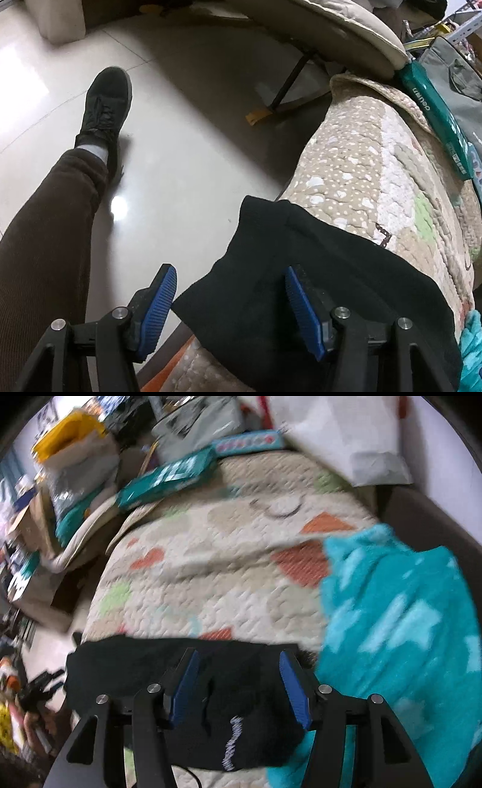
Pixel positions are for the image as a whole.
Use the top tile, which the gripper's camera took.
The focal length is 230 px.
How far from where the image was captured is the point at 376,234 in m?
0.178

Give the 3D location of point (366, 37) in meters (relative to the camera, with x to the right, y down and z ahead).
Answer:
(0.226, -0.287, 0.283)

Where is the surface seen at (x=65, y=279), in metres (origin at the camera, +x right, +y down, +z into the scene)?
(-0.169, 0.079, 0.156)

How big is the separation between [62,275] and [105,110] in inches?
11.18

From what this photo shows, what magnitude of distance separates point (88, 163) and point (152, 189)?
7.42 inches

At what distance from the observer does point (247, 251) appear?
0.457 feet

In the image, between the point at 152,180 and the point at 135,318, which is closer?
the point at 135,318

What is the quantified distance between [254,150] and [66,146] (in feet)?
1.595

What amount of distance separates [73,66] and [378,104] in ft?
2.565

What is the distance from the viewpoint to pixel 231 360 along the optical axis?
0.330 feet

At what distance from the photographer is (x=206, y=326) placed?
111mm

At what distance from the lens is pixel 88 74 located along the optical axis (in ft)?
1.512

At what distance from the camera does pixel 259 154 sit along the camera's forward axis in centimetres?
62.5

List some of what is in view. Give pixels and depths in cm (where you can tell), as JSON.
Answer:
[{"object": "tiled floor", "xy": [32, 91]}, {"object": "black pants", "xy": [263, 292], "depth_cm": 12.3}]

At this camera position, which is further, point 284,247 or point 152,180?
point 152,180

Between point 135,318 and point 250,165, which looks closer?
point 135,318

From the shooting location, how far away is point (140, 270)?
0.386 meters

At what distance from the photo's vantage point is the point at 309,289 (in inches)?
3.51
